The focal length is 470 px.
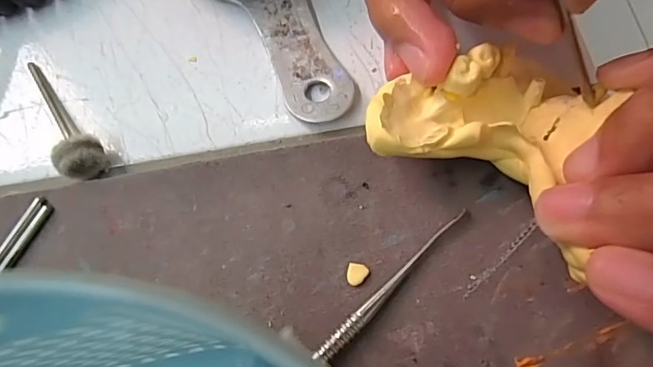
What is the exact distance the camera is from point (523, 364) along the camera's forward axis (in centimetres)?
11.7

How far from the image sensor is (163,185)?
0.426 feet

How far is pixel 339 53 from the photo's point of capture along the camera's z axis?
149 mm

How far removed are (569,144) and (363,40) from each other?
70 mm

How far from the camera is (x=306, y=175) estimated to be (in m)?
0.133

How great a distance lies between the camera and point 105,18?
0.501 ft

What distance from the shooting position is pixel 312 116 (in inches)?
5.41

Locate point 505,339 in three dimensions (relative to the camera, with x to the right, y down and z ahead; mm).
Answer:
(45, 40, 119)

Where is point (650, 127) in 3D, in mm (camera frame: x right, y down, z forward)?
(62, -11, 89)

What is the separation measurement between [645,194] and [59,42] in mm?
163

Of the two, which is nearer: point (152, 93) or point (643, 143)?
point (643, 143)

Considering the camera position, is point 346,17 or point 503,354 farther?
point 346,17

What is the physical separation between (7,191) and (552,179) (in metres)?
0.146

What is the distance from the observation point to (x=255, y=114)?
142 millimetres

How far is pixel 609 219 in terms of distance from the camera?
8.9cm

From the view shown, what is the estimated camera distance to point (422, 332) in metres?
0.119

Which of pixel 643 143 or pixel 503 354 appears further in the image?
pixel 503 354

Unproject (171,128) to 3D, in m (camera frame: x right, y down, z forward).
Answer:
(-0.047, -0.016, 0.141)

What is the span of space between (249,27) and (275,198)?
0.059 meters

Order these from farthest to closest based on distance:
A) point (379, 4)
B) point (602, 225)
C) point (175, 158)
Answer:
point (175, 158) > point (379, 4) > point (602, 225)

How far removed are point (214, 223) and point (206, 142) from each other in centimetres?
2.6

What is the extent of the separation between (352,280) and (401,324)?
16 mm

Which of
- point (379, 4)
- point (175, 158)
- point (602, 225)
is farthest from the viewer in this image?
point (175, 158)
